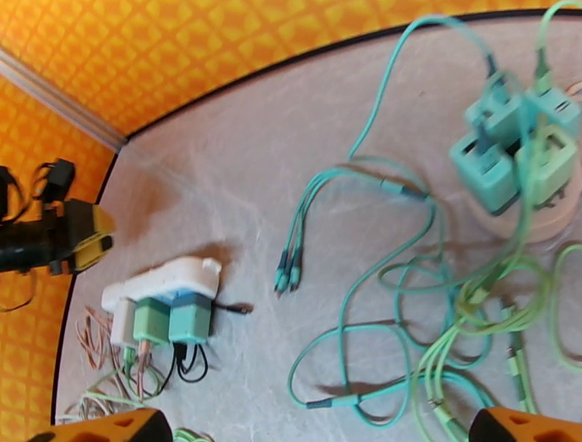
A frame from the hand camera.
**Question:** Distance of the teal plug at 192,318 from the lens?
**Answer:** 0.322 m

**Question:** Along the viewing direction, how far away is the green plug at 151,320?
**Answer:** 0.347 m

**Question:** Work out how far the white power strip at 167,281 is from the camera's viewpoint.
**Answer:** 0.336 m

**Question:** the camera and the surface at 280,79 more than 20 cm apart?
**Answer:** yep

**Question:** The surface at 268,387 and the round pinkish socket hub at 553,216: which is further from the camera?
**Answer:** the surface at 268,387

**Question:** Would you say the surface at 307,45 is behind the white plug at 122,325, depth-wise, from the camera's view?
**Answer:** yep

